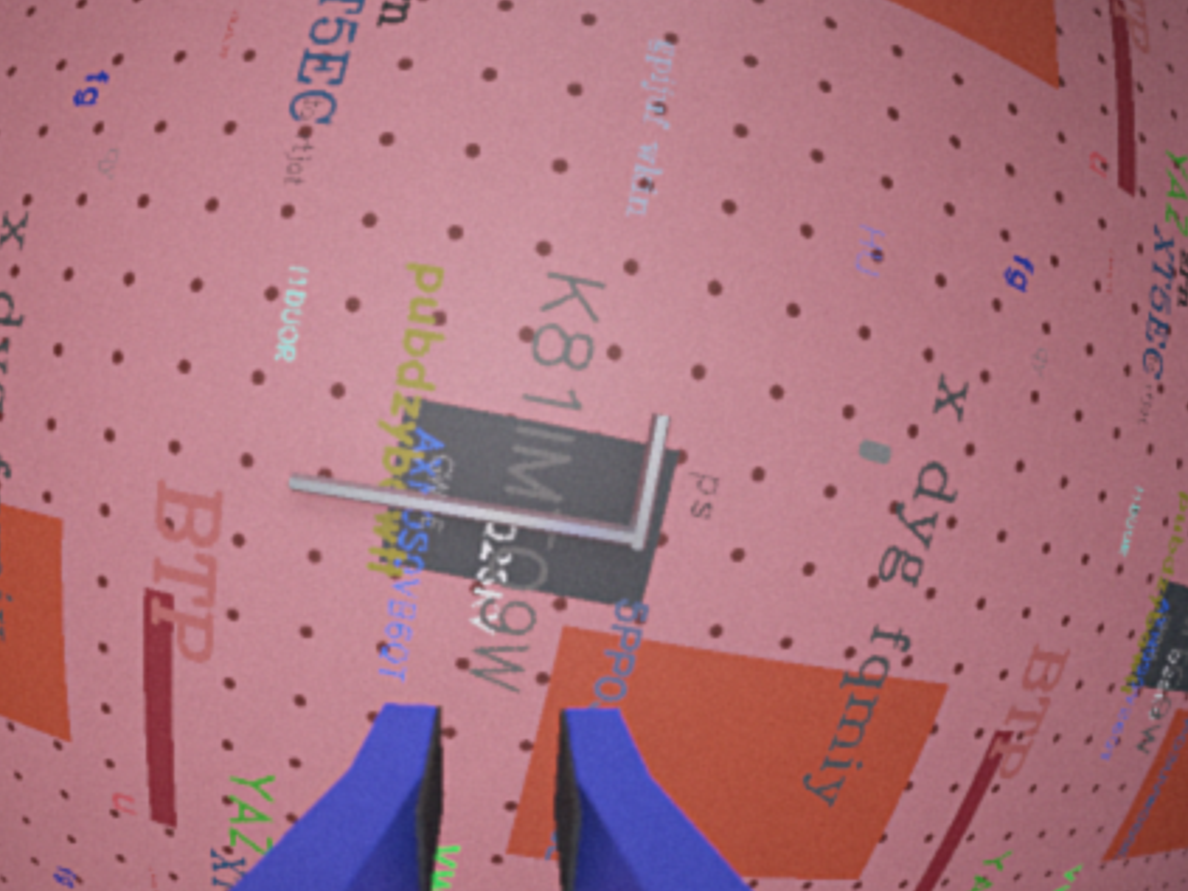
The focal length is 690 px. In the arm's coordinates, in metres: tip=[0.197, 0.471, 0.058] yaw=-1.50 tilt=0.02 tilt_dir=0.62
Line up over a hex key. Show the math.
Hex key: pixel (506, 512)
Spot straight below the gripper: (504, 652)
Offset right in the picture ≈ 0.000 m
Offset up in the picture ≈ 0.037 m
Picture right, in the arm's axes = (cos(yaw), sin(yaw)) = (cos(-1.50), sin(-1.50)) = (0.071, -0.997)
Picture up, in the arm's axes = (-sin(yaw), cos(yaw)) = (0.997, 0.071)
Move = offset right × picture right + offset up × picture up = 0.000 × (0.071, -0.997) + 0.037 × (0.997, 0.071) = (0.037, 0.003) m
New position = tip + move = (0.197, 0.471) + (0.037, 0.003) = (0.234, 0.474) m
Length of the move = √(0.037² + 0.003²) = 0.037 m
Lined up already (within 0.02 m)? 0.037 ≥ 0.02, so no
